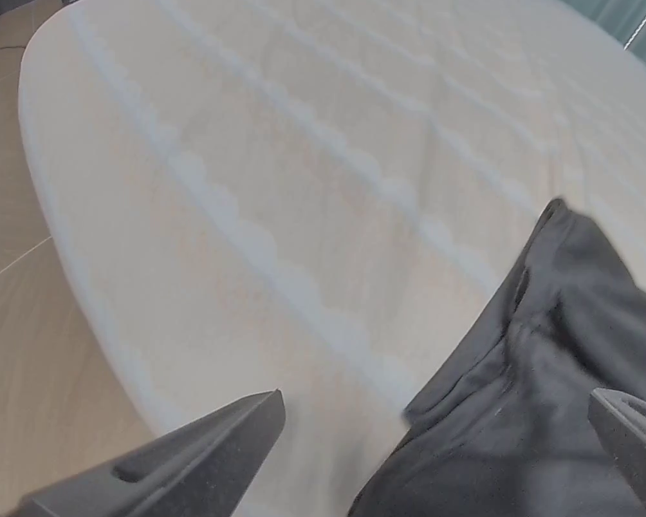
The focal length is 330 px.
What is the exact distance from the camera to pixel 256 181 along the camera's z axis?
17.6 centimetres

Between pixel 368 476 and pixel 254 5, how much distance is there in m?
0.377

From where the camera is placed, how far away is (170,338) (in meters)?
0.136

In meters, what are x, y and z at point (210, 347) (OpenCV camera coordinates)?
(-0.046, 0.035, 0.135)

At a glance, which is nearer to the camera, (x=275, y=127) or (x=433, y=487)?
(x=433, y=487)

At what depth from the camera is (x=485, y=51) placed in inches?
12.61

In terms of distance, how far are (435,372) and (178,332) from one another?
0.108 m

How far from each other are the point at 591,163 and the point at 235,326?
1.048ft

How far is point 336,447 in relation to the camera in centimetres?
11.9

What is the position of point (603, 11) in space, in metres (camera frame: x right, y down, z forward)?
(1.087, -1.066, 0.831)

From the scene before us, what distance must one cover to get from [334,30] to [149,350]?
299mm

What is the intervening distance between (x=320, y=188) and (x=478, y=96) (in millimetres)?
190

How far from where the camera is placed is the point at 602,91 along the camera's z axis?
34.7 cm

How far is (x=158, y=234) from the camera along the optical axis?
15.6 cm

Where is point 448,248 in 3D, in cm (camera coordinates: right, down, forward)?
(6.6, -0.5, 16.9)

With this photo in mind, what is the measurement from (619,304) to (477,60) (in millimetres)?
296

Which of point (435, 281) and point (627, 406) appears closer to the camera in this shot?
point (627, 406)

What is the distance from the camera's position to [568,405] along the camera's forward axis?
118mm

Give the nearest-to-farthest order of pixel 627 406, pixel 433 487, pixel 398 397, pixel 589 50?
1. pixel 627 406
2. pixel 433 487
3. pixel 398 397
4. pixel 589 50

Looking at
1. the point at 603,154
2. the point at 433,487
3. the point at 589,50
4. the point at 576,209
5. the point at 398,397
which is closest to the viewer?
the point at 433,487

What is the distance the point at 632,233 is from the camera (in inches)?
7.71

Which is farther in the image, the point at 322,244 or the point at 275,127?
the point at 275,127

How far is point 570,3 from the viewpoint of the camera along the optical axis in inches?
36.73
